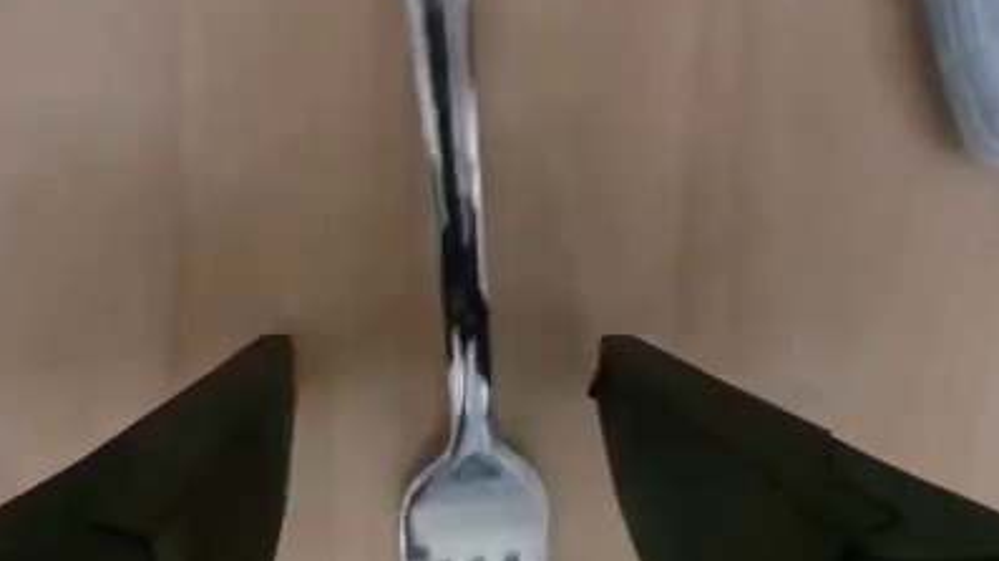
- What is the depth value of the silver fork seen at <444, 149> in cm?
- about 11 centimeters
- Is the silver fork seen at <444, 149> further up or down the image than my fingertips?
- up
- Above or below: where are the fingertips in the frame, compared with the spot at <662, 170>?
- below
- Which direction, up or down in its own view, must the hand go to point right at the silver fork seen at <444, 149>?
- up
